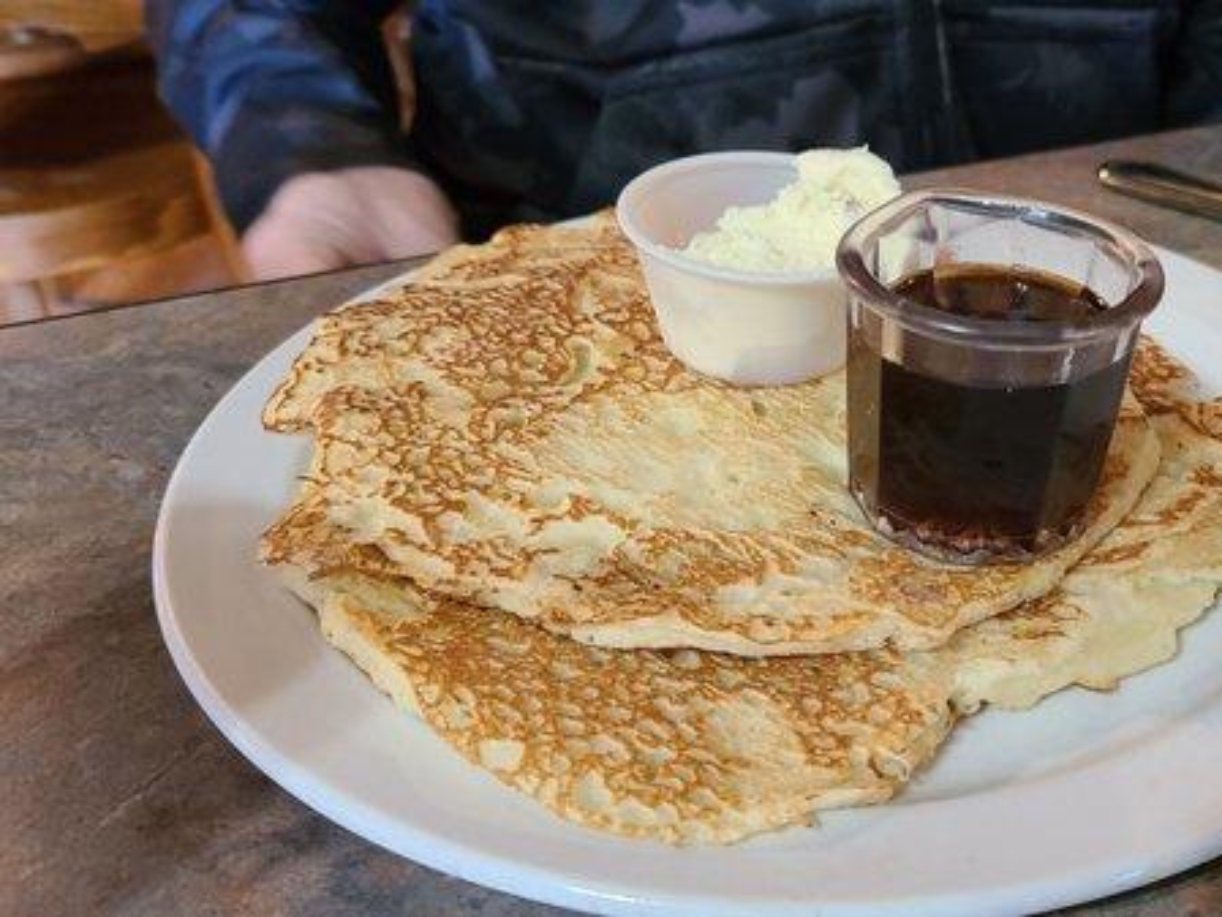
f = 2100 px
**Question:** I'm curious how wide the white ramekin at (725, 295) is. Answer in centimetres.
**Answer:** 5.6 cm.

**Question:** Give your best guess for how wide the maple syrup in jar at (986, 371) is. Answer in centimetres.
**Answer:** 5.5 cm.

**Question:** How long is the whipped butter at (798, 216) in actual size, in centimetres?
**Answer:** 4.6 cm.

**Question:** What's the range from the camera to the maple syrup in jar at (986, 371), in centimetres?
**Answer:** 40.3 cm.

**Question:** how far between the white ramekin at (725, 295) and the pancake at (831, 703)
Answer in centimetres.
**Answer:** 10.2 cm.

